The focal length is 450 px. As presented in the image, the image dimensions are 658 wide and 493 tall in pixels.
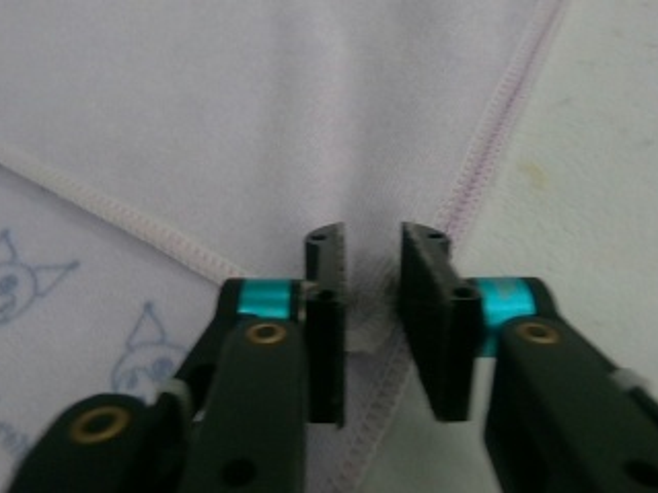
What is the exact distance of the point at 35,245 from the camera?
0.123 metres

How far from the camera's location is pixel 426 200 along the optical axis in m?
0.116

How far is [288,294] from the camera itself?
79mm

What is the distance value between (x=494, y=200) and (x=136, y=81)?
13.0 cm

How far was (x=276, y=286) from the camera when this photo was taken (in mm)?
81

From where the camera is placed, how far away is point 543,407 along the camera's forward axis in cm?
5.3

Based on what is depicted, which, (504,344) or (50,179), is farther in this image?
(50,179)

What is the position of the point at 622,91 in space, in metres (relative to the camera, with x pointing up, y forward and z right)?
(0.050, 0.144, 0.095)

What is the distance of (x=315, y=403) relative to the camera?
0.256 feet

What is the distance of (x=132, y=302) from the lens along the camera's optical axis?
102 mm

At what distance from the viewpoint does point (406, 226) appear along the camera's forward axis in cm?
9.7

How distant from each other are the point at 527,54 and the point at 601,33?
29mm

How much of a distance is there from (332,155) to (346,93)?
1.27 inches

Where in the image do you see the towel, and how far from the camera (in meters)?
(202, 114), 0.151 meters

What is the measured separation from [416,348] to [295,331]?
1.14 inches

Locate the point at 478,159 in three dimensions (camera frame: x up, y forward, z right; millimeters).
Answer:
(26, 134, 44)

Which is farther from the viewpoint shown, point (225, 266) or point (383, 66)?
point (383, 66)

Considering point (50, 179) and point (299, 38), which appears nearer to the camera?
point (50, 179)
